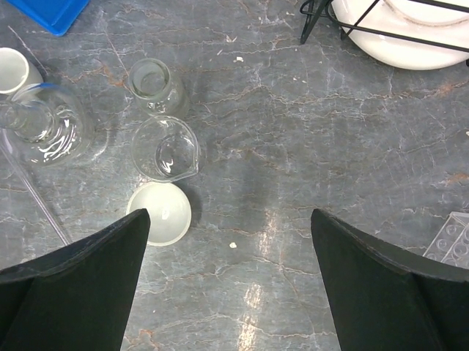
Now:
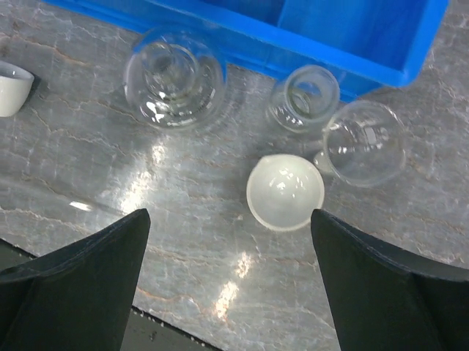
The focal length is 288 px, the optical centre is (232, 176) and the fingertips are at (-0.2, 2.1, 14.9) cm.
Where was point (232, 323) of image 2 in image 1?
[161, 345]
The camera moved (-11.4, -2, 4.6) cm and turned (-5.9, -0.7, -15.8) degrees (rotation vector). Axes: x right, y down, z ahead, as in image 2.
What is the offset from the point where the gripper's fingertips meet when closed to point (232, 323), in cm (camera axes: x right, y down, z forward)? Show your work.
Same point in image 1: (161, 345)
Lens distortion: small
Without the rotation = (161, 345) rotated by (5.9, 0.7, 15.8) degrees = (131, 284)
Parallax in x = 131 - 232 = -101 px
Pixels from centre = 131 - 232 = -101 px
Depth = (focal length × move right - pixels from centre × move ahead) / parallax = (288 × (-11.4) - (-101) × 4.6) / (-101) = (-3283.2 - (-464.6)) / (-101) = -2818.6 / (-101) = 27.9 cm
Right of the camera ≈ 0.0 cm
Down from the camera ≈ 14.5 cm
Offset = (right, down, depth) - fingertips = (0.0, 14.5, 27.9) - (-0.2, 2.1, 14.9) = (0.2, 12.4, 13.0) cm
Would closing now pinch that exact spot? no
